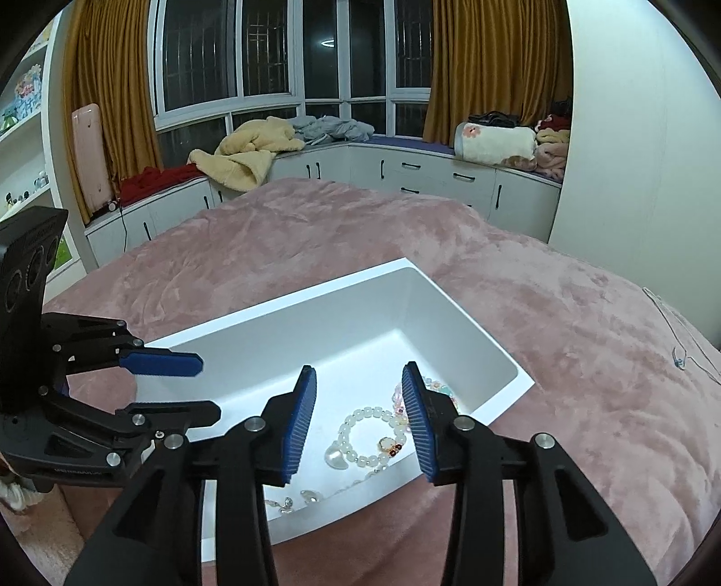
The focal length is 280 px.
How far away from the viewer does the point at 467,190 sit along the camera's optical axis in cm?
140.3

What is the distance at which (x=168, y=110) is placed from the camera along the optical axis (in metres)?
1.174

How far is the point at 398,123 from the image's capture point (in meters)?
2.059

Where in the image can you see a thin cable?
[676,333]

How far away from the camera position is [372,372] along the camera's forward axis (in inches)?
11.95

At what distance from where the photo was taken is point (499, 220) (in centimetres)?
136.0

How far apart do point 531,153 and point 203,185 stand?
5.434ft

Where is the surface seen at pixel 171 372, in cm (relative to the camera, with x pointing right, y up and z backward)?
(-12.5, -4.8, -14.9)

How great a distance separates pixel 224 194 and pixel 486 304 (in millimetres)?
1405

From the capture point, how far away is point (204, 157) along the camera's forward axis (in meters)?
1.134

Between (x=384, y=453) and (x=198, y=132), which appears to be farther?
(x=198, y=132)

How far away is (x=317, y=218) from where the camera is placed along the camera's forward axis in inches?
25.19

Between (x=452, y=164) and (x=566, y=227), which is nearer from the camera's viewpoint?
(x=566, y=227)

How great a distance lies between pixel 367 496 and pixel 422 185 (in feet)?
5.606

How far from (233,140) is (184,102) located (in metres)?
0.670

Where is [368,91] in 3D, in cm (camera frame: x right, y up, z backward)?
(7.7, 197.5, -207.7)

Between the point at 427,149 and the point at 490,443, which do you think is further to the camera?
the point at 427,149

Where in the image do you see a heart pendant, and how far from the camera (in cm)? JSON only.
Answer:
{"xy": [337, 458], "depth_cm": 22.8}

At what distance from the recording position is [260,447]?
0.230ft

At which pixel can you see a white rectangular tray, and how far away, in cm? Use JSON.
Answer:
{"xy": [478, 328], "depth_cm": 22.3}

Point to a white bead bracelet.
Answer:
[367,435]
